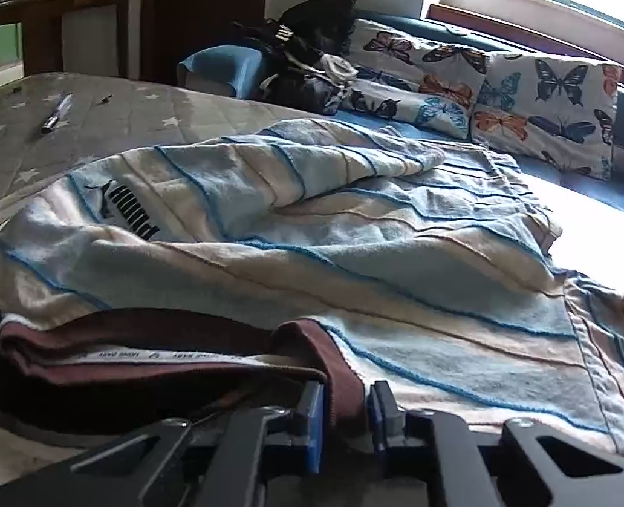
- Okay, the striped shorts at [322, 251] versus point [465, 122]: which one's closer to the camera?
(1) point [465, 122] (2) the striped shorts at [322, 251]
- 2
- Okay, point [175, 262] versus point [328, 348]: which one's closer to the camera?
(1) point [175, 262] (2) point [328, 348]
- 2
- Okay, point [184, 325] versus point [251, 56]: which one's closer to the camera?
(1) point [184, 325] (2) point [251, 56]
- 1
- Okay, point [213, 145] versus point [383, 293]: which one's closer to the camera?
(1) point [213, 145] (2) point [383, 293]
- 2
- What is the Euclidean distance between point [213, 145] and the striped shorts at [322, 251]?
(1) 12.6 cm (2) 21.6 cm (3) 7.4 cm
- 1
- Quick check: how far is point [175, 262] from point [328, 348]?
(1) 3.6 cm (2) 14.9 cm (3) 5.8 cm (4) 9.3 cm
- 4
